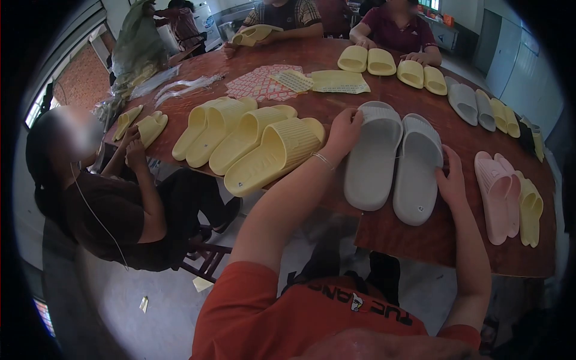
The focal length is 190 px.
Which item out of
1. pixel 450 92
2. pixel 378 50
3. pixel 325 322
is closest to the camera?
pixel 325 322

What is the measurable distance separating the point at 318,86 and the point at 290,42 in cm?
54.1

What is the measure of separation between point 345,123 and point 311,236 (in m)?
0.69

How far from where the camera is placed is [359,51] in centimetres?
48.9

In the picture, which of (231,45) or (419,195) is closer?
(419,195)

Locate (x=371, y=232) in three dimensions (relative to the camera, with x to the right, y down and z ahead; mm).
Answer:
(133, 73, 298)

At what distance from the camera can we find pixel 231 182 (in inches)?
14.00

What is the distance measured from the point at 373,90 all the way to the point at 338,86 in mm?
107

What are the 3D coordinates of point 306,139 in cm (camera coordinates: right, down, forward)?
(2.2, -9.9, 34.6)

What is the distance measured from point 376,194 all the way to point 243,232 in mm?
229

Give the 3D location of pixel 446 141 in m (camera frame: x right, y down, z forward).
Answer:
(0.379, -0.122, 0.333)

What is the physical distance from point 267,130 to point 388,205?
0.28 m

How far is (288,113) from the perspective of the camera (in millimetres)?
410

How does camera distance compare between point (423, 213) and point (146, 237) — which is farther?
point (146, 237)

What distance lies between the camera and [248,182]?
1.177 ft

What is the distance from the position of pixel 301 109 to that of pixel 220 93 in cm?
33.9

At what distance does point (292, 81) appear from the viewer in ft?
1.67

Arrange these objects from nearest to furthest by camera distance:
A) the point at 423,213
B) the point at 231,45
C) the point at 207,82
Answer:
1. the point at 423,213
2. the point at 207,82
3. the point at 231,45

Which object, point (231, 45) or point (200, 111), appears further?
point (231, 45)

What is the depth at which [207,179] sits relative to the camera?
2.552ft

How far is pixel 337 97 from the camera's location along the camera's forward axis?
44.7 centimetres

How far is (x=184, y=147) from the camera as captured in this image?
0.42 metres

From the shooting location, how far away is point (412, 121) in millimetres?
324
